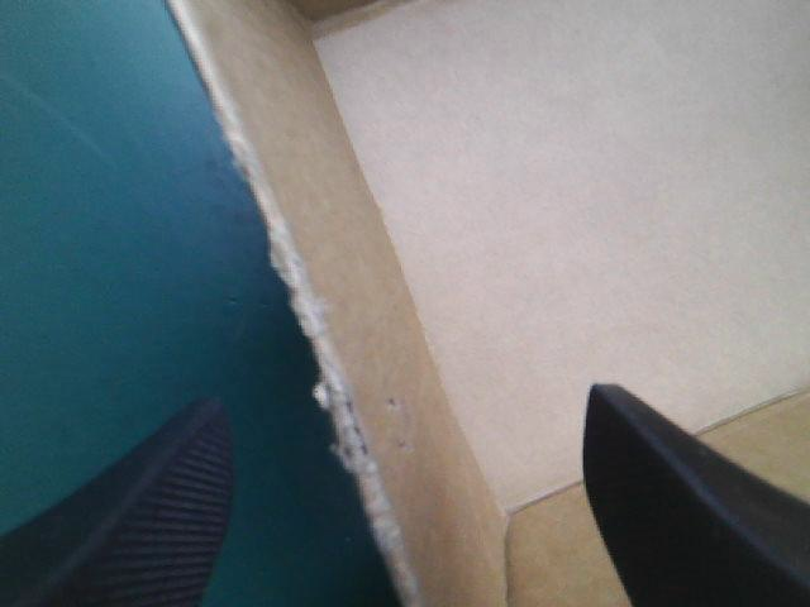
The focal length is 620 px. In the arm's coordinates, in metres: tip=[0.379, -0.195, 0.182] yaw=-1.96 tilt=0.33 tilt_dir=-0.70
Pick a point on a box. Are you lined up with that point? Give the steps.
Box: pixel (570, 209)
Spot straight below the gripper: (376, 352)
Offset right in the image: about 0.067 m
Offset up in the image: about 0.047 m
Image right, in the arm's axes = (cos(yaw), sin(yaw)) = (cos(-1.96), sin(-1.96)) = (-0.379, -0.925)
Image up, in the arm's axes = (-sin(yaw), cos(yaw)) = (0.925, -0.379)
Move = offset right * image right + offset up * image up = 0.067 * (-0.379, -0.925) + 0.047 * (0.925, -0.379) = (0.018, -0.080) m
Target = tip + move = (0.379, -0.195) + (0.018, -0.080) = (0.397, -0.275) m
Distance to move = sqrt(0.018^2 + (-0.080)^2) = 0.082 m
Lined up (within 0.02 m)? 0.082 >= 0.02, so no
